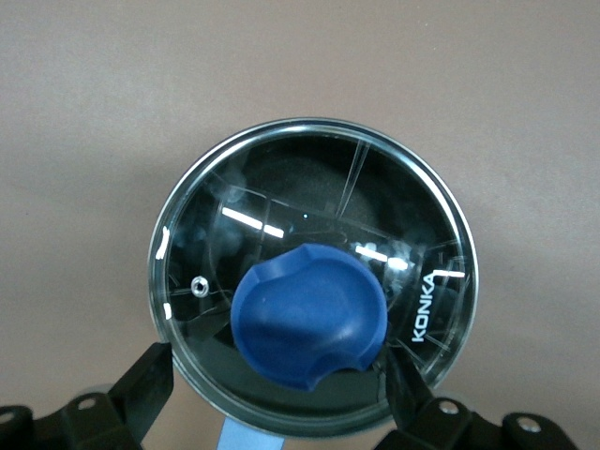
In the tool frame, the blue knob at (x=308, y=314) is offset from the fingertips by 1.3 cm right, 3.2 cm up and 2.4 cm back.
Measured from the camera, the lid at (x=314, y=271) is 13.4 cm away.
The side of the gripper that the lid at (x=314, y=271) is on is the right.
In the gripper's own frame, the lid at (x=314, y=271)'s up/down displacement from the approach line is 4.9 cm up.
